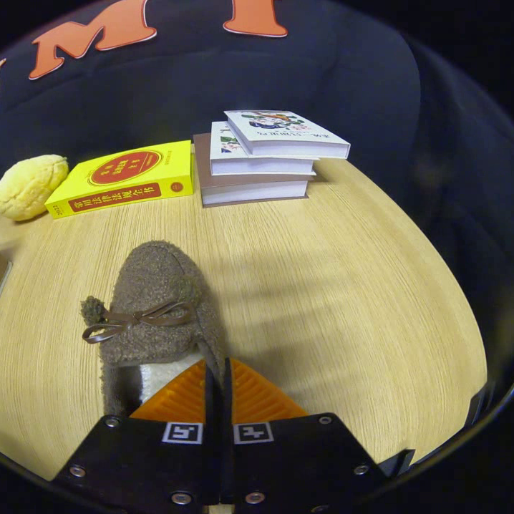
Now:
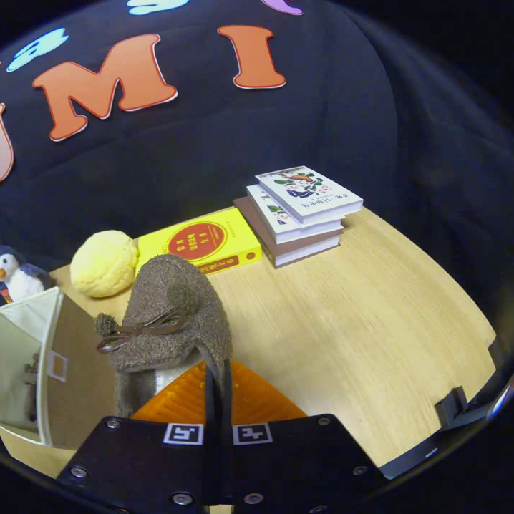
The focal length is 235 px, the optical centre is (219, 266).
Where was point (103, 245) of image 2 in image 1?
[27, 165]
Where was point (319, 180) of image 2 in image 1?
[300, 121]
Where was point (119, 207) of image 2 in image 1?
[74, 137]
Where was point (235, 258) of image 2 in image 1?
[155, 187]
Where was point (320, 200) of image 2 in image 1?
[286, 133]
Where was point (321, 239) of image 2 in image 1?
[276, 181]
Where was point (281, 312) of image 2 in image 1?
hidden
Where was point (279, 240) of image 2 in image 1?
[216, 171]
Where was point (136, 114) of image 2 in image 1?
[110, 52]
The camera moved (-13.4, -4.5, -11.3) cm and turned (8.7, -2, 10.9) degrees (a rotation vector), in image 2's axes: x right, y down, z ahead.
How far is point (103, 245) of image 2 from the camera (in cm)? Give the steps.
Same point in image 1: (27, 165)
Lens distortion: too large to triangulate
Depth ≈ 42.4 cm
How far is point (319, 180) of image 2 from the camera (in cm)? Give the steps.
Same point in image 1: (300, 121)
Lens distortion: too large to triangulate
Depth ≈ 50.4 cm
